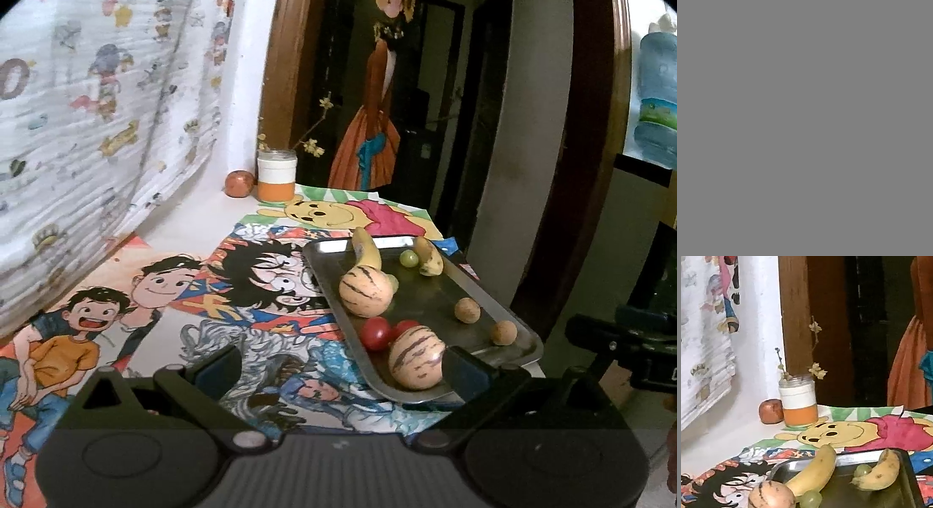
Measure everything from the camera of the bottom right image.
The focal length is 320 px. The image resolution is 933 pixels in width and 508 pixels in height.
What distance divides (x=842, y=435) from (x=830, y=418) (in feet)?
0.399

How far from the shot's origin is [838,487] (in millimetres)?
407

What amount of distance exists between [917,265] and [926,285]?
89 mm

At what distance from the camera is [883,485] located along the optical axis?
366 millimetres

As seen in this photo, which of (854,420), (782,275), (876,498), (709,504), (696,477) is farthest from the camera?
(782,275)

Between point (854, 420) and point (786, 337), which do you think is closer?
point (854, 420)

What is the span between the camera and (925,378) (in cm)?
115.9

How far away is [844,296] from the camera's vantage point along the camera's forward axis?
960 millimetres

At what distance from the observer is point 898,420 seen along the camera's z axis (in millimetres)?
667

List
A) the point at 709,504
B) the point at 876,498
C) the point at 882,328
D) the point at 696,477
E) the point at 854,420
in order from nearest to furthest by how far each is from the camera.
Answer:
the point at 876,498, the point at 709,504, the point at 696,477, the point at 854,420, the point at 882,328

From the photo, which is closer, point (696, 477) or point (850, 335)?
point (696, 477)

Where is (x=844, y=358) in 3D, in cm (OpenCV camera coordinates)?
(11.1, -7.2, 96.3)

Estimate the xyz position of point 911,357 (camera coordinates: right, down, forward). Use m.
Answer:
(0.369, -0.095, 1.113)

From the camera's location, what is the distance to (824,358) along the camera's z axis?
0.858m

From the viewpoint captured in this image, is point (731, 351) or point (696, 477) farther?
point (731, 351)

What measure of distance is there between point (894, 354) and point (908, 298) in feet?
0.711

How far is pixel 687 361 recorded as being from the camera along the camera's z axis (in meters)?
0.621

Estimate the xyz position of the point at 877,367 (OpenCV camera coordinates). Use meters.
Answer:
(0.228, -0.048, 1.037)

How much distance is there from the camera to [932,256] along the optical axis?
1137 mm

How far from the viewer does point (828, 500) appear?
0.380 metres

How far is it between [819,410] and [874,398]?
0.309m

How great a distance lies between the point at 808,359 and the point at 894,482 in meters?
0.466

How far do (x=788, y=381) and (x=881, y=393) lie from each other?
1.387ft
